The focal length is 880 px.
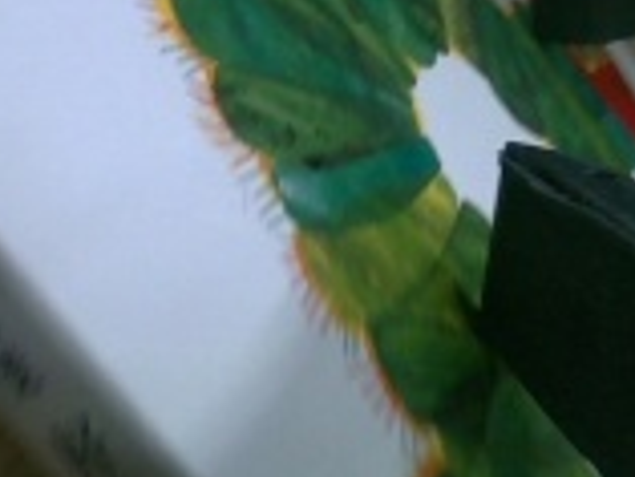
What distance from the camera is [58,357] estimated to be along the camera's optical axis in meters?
0.064

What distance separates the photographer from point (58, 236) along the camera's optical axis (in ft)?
0.217

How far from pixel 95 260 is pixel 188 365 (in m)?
0.011

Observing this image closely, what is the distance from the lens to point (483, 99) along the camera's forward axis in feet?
0.491

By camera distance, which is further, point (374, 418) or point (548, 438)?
point (548, 438)

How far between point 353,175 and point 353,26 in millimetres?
27

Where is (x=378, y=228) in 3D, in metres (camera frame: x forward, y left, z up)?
(0.099, -0.006, 0.001)

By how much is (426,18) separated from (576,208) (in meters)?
0.070

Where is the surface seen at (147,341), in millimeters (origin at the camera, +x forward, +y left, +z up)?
(68, 13, -8)

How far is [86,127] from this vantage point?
0.238ft

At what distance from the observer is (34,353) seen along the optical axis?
0.064m

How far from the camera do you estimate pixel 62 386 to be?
6.5cm

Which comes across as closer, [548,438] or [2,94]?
[2,94]

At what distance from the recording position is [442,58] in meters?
0.145

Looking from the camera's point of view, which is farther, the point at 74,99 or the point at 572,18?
the point at 572,18

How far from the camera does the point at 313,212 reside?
0.299 ft

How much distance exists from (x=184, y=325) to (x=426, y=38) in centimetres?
8.5

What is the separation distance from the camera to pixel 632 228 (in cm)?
8.0

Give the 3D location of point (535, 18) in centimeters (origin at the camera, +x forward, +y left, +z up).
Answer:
(17.6, -4.0, 4.2)

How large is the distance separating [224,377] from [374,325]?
0.022 metres

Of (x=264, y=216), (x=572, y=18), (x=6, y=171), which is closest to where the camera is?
(x=6, y=171)

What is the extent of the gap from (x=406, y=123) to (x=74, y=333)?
0.062m

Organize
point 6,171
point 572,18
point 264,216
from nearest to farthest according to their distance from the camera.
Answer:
1. point 6,171
2. point 264,216
3. point 572,18
